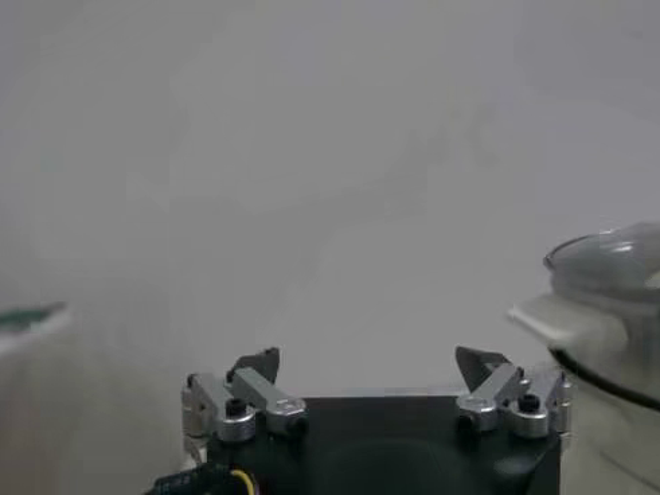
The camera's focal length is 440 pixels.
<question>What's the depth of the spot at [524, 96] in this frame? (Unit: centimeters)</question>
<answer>Somewhere near 60.3 cm.</answer>
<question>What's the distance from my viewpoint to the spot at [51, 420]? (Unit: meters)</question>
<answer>Its depth is about 0.653 m.</answer>
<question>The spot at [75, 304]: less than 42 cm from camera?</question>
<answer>No.</answer>
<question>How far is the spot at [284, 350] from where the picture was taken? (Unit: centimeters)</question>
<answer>Looks like 64.2 cm.</answer>
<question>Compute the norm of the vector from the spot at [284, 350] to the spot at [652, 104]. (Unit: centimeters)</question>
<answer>I get 62.7 cm.</answer>
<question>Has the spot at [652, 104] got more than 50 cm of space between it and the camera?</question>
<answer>Yes.</answer>
